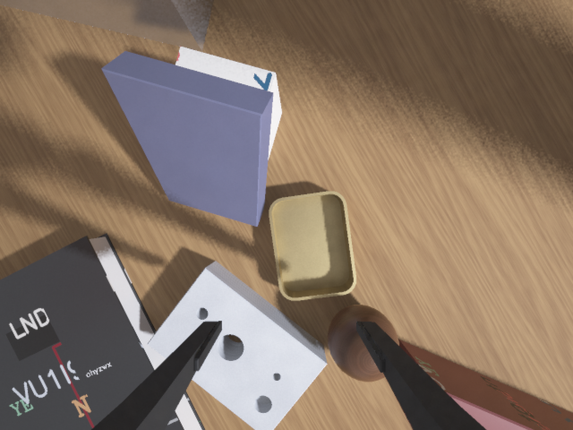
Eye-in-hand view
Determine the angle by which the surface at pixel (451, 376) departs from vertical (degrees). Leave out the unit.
0

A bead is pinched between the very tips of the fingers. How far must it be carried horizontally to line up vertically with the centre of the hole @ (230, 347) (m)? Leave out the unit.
0.04

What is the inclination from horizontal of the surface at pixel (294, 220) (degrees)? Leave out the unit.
0

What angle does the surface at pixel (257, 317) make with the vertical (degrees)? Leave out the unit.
89

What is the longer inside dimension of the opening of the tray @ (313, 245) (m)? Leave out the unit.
0.06

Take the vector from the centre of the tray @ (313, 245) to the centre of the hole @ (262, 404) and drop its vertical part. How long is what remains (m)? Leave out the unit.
0.10

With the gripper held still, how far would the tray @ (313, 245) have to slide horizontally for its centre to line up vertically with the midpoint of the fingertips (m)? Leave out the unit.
0.04

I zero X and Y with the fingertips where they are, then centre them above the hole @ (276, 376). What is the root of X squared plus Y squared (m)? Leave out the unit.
0.04

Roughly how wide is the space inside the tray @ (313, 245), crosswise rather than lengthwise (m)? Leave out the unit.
0.04

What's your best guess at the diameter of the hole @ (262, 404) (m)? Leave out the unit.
0.01

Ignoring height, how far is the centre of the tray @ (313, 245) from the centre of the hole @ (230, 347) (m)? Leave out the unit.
0.08

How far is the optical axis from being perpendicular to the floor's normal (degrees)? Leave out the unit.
87

